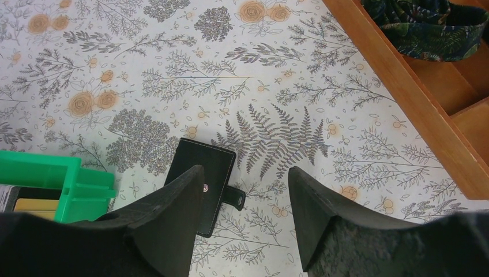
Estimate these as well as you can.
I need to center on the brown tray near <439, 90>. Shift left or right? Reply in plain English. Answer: Relative to the end effector, the brown tray near <439, 90> falls on the right.
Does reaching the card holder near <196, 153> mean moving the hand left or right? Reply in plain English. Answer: With respect to the fingers, the card holder near <196, 153> is located on the left.
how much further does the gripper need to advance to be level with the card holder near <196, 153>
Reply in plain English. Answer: Ignoring sideways offset, the card holder near <196, 153> is ahead of the fingertips along the tool axis by 4.1 in.
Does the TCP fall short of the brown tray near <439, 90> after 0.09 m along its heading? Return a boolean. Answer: True
